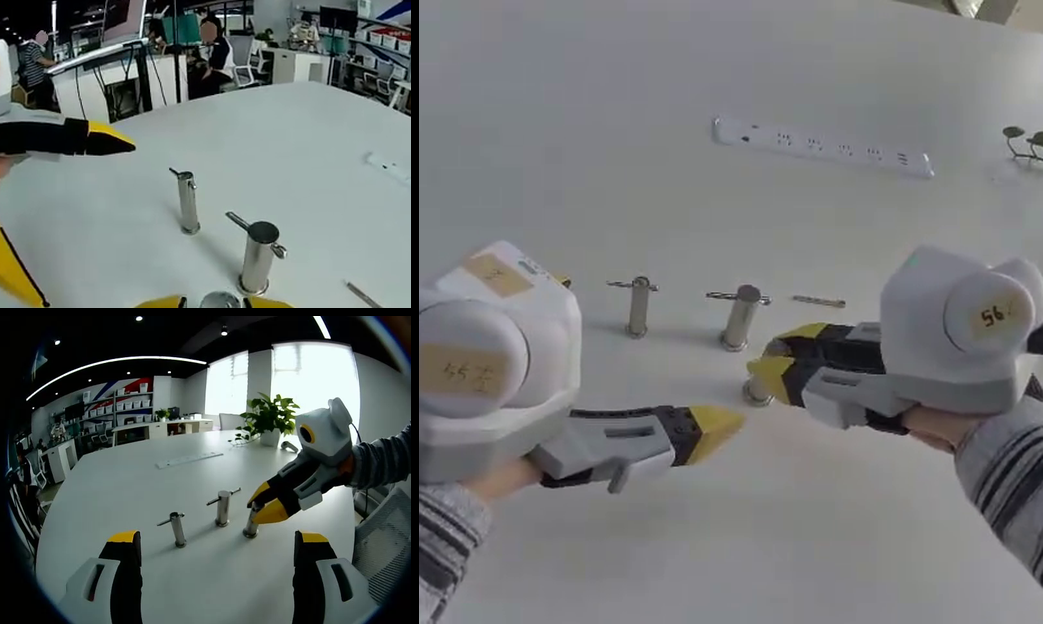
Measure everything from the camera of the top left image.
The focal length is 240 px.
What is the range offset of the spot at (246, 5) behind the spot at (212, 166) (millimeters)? 4845
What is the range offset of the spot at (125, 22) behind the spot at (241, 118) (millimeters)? 89
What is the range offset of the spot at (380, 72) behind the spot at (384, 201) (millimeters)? 3412
